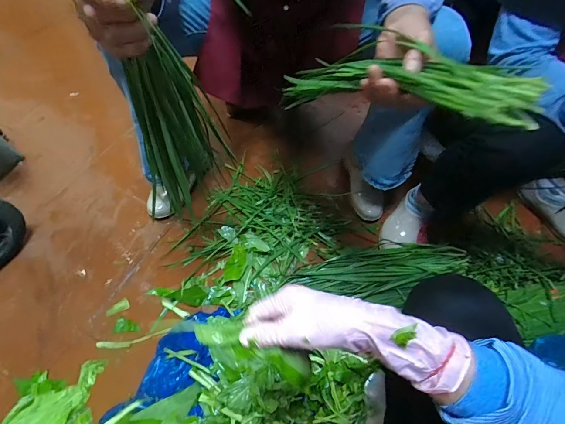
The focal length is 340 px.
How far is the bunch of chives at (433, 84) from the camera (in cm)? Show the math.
Edge pixels: (283, 77), (539, 99)
Physical span ≈ 32.0 cm
Span in the image = √((539 − 283)² + (99 − 77)²) = 257 px
Distance = focal length × physical span / span in the image = 340 × 32.0 / 257 = 42.3 cm
